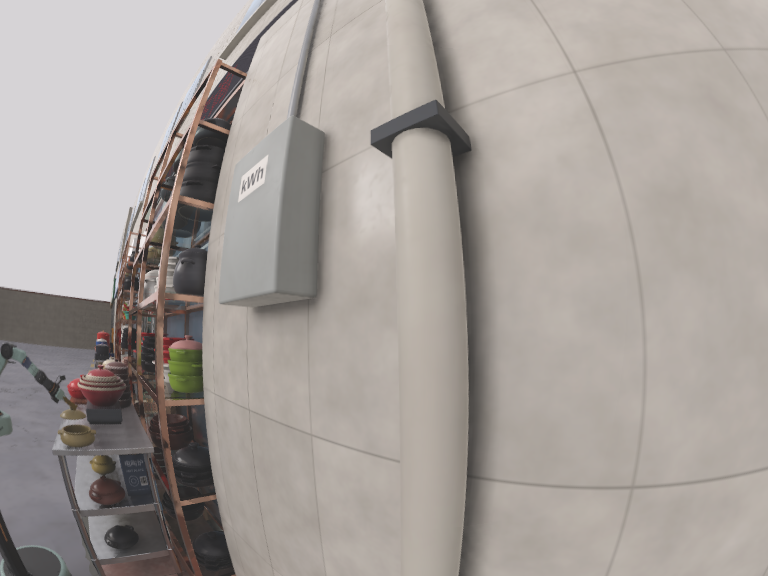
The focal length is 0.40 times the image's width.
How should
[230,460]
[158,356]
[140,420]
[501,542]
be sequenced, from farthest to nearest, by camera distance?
[140,420]
[158,356]
[230,460]
[501,542]

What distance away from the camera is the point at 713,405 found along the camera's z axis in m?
0.194

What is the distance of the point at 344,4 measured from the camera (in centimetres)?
80.2

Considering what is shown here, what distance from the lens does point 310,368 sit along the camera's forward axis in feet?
2.068

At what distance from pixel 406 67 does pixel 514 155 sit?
0.752ft

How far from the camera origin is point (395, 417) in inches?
18.98

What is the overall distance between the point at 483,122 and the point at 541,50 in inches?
7.32

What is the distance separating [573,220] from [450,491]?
377mm

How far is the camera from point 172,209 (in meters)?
1.032

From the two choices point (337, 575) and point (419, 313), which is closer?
point (419, 313)

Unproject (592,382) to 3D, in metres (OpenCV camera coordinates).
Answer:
(0.254, 0.115, 0.306)

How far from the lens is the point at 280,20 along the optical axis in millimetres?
1233

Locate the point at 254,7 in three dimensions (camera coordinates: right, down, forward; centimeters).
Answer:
(-165.1, -357.7, 253.9)

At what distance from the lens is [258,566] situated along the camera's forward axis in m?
0.757

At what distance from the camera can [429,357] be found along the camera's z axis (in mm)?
345

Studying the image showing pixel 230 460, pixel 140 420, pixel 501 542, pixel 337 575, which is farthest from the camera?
pixel 140 420

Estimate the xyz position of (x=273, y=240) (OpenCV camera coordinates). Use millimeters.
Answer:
(-216, -93, 575)

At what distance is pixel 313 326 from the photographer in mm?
637

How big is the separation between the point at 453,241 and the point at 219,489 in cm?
130.0

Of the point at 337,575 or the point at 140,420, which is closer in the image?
the point at 337,575

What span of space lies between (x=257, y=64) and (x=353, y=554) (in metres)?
2.012

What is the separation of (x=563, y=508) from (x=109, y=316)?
23.702 m
